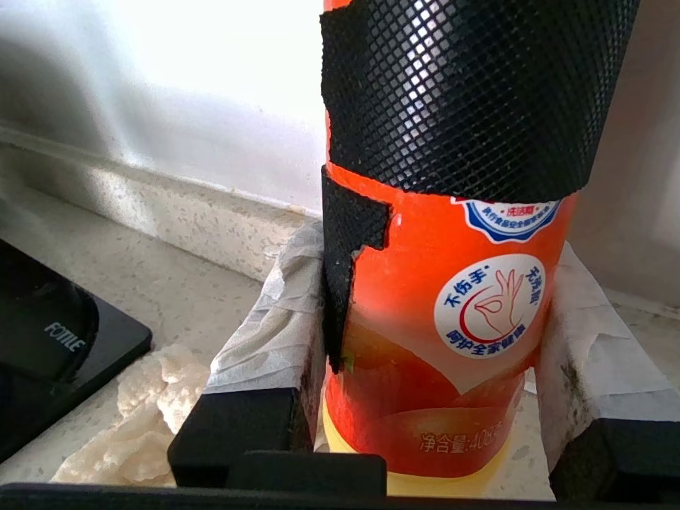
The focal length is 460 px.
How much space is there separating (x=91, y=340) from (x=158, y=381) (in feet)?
0.19

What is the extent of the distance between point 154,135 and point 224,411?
0.23 metres

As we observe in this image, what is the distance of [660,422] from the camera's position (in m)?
0.07

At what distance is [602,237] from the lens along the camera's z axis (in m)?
0.14

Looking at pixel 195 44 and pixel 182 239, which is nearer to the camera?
pixel 195 44

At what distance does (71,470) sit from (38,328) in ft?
0.39

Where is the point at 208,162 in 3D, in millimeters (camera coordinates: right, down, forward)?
(-71, -50, 258)

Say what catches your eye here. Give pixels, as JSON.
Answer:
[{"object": "orange detergent bottle", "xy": [449, 319]}]

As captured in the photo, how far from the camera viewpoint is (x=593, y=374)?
85 mm

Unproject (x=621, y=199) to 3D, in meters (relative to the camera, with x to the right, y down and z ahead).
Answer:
(0.085, -0.017, 0.131)

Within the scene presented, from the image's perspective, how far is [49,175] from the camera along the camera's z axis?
0.38 m

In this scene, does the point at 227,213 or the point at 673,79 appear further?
the point at 227,213

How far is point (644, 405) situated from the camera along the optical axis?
0.254 feet

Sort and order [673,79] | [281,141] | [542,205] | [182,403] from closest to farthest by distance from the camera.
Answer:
[542,205]
[673,79]
[182,403]
[281,141]

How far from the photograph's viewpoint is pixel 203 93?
0.23 metres

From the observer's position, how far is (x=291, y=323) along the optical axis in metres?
0.10

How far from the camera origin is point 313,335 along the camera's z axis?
0.329ft

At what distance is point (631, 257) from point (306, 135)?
5.33 inches
